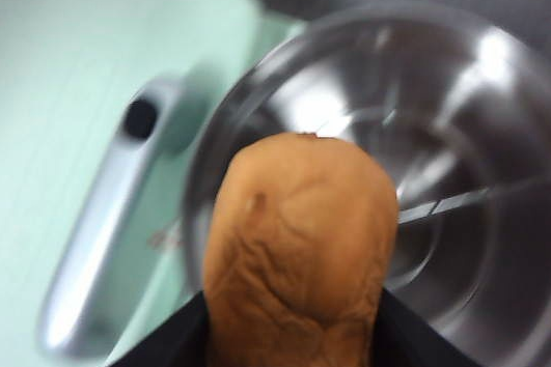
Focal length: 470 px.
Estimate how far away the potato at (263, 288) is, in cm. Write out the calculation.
Real size ≈ 3.9 cm
Endpoints: (202, 279), (377, 307)
Size in the image = sqrt((377 - 202)^2 + (307 - 279)^2) = 177 px
Distance = focal length * real size / size in the image = 470 * 3.9 / 177 = 10.4 cm
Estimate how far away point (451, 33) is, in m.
0.174
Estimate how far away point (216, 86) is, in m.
0.240
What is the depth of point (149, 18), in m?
0.254
